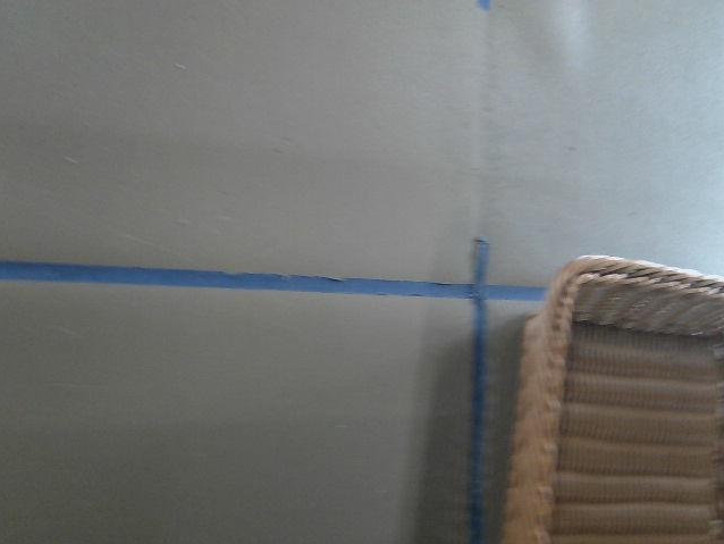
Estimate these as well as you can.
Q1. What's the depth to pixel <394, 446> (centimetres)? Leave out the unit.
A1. 32.5

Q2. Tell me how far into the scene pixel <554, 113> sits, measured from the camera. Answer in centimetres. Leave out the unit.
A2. 39.6

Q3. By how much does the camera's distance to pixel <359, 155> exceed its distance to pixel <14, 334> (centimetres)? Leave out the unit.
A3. 7.0

